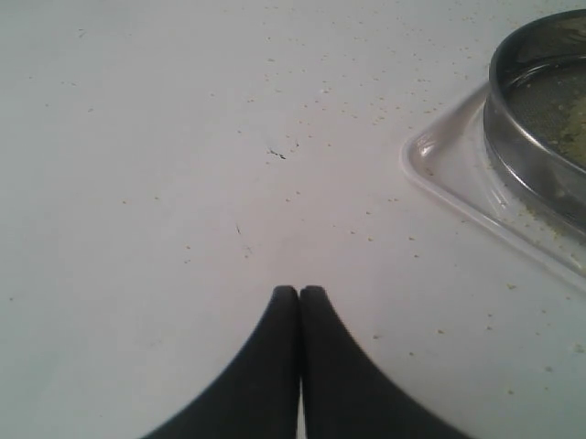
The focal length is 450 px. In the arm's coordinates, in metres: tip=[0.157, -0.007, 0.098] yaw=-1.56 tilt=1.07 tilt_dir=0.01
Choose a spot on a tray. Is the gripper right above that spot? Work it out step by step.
Tray: pixel (444, 160)
Spot straight below the gripper: (291, 428)
Offset right in the image ≈ 0.103 m
Offset up in the image ≈ 0.166 m
Image right, in the arm's axes = (cos(yaw), sin(yaw)) = (cos(-1.56), sin(-1.56)) = (0.011, -1.000)
Image up, in the arm's axes = (-sin(yaw), cos(yaw)) = (1.000, 0.011)
Move = offset right × image right + offset up × image up = 0.103 × (0.011, -1.000) + 0.166 × (1.000, 0.011) = (0.167, -0.101) m
Goal = tip + move = (0.157, -0.007) + (0.167, -0.101) = (0.324, -0.108) m
Length of the move = √(0.167² + (-0.101)²) = 0.195 m
Lined up (within 0.02 m)? 0.195 ≥ 0.02, so no
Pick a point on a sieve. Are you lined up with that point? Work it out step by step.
Sieve: pixel (536, 101)
Spot straight below the gripper: (291, 428)
Offset right in the image ≈ 0.177 m
Offset up in the image ≈ 0.217 m
Image right, in the arm's axes = (cos(yaw), sin(yaw)) = (cos(-1.56), sin(-1.56)) = (0.011, -1.000)
Image up, in the arm's axes = (-sin(yaw), cos(yaw)) = (1.000, 0.011)
Move = offset right × image right + offset up × image up = 0.177 × (0.011, -1.000) + 0.217 × (1.000, 0.011) = (0.219, -0.175) m
Goal = tip + move = (0.157, -0.007) + (0.219, -0.175) = (0.376, -0.182) m
Length of the move = √(0.219² + (-0.175)²) = 0.280 m
Lined up (within 0.02 m)? 0.280 ≥ 0.02, so no
